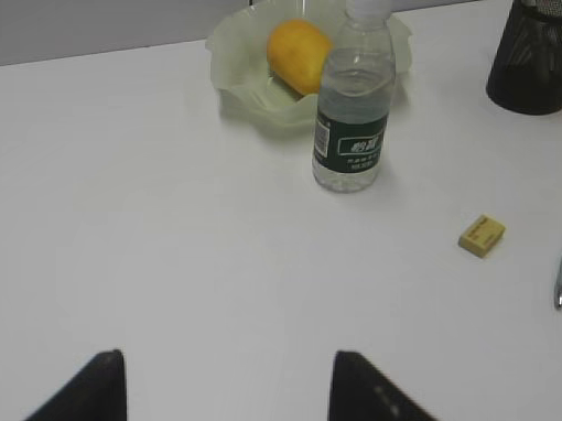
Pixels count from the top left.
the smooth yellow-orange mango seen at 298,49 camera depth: 55.9cm
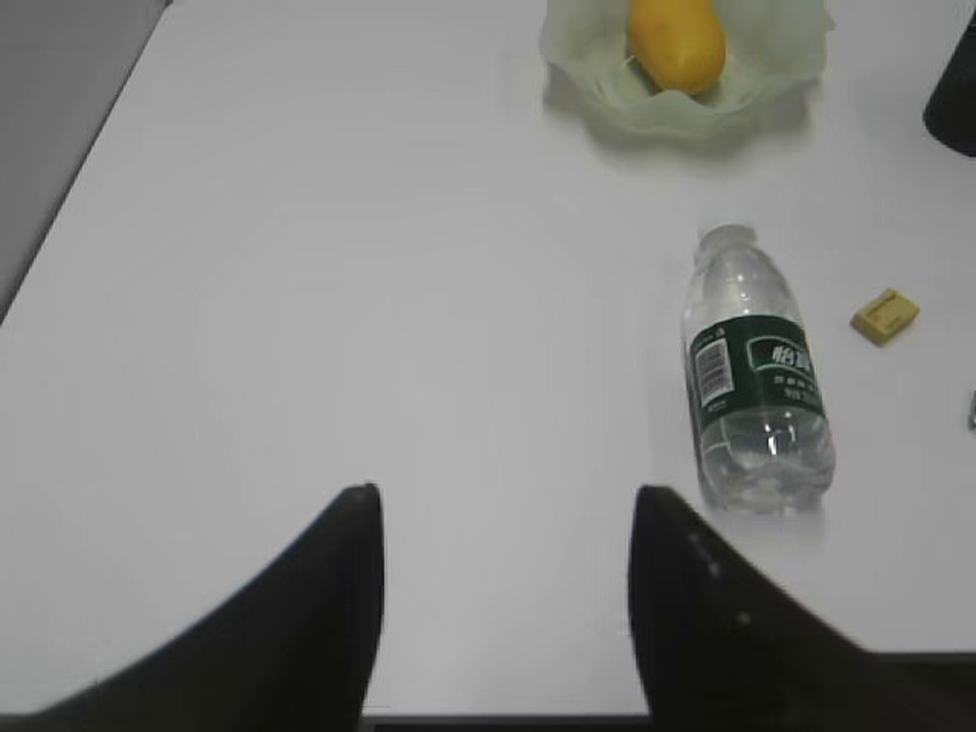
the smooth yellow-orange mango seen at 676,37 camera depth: 54.4cm
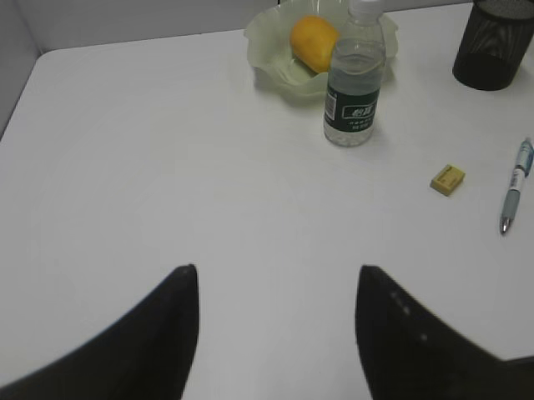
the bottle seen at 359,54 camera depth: 41.2cm
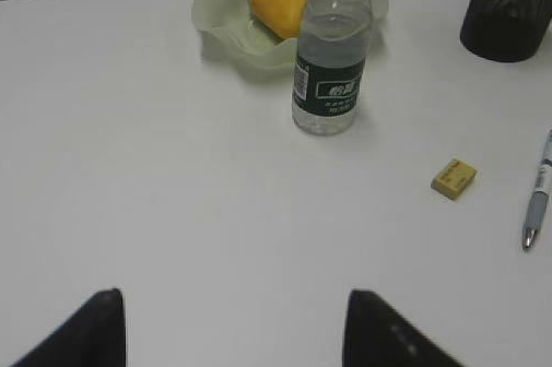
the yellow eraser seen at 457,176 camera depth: 44.2cm
